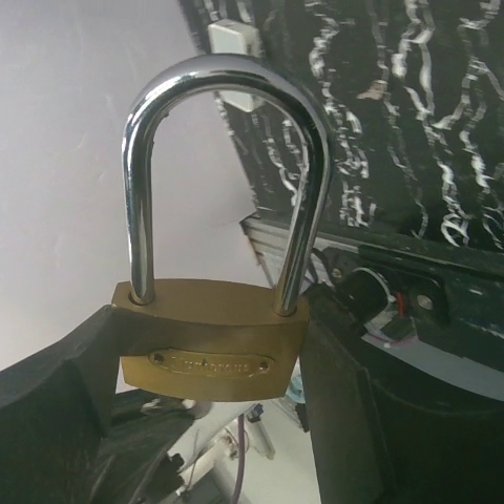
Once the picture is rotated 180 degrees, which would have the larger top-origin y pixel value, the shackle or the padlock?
the shackle
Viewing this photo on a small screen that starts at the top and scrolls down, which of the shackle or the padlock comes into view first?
the shackle
